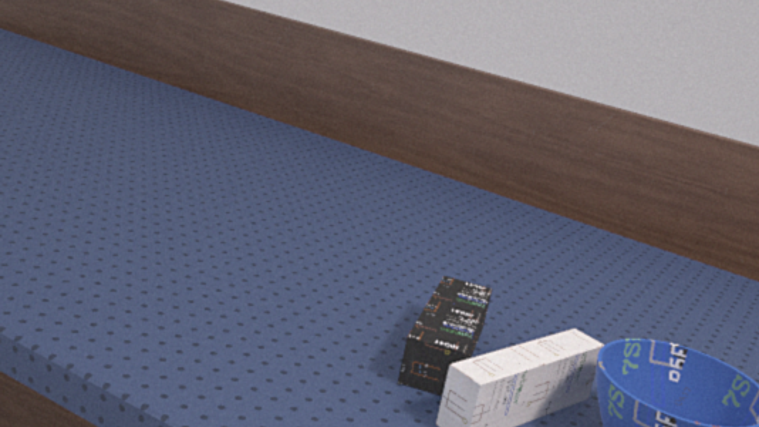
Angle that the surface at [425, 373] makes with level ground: 90°
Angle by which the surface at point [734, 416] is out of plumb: 21°
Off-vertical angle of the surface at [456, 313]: 90°
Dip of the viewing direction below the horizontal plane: 18°
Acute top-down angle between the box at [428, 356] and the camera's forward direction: 12°
